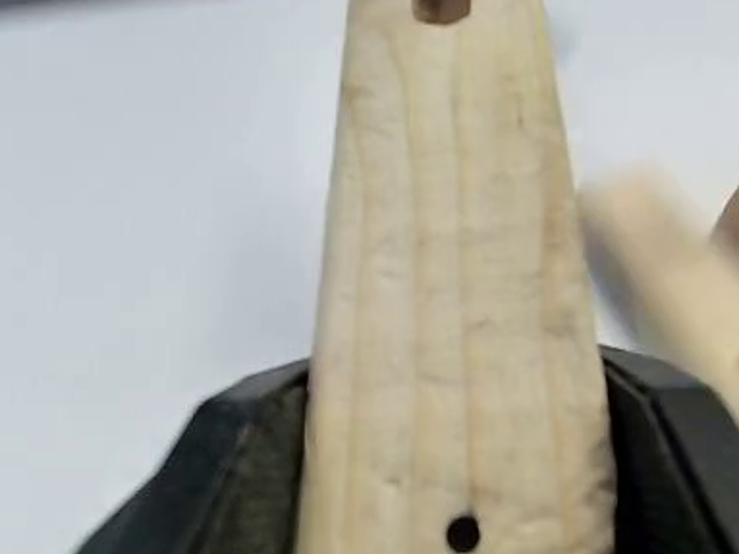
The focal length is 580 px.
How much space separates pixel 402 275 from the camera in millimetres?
90

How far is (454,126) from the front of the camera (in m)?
0.103

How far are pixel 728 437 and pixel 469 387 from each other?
0.032 meters

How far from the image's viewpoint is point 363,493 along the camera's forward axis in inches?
2.87

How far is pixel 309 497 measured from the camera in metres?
0.074

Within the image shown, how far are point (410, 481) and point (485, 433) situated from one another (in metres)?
0.012

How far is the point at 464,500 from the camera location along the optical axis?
70 mm

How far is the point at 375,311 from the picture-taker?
0.087 metres

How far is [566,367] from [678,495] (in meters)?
0.024

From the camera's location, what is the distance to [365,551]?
6.9 centimetres

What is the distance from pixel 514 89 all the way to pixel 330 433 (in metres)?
0.068

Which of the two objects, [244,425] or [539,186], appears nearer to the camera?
[244,425]

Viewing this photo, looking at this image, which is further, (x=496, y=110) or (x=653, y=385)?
(x=496, y=110)

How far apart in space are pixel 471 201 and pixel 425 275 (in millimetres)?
15

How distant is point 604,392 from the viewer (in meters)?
0.074

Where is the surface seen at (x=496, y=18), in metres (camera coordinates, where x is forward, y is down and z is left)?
(0.114, -0.048, -0.024)

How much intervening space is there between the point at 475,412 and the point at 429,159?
0.045 meters

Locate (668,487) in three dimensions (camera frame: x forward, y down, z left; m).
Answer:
(0.056, 0.022, -0.031)

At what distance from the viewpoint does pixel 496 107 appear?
0.104 m

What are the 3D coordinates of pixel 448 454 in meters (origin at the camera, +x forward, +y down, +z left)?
(0.074, 0.023, -0.010)
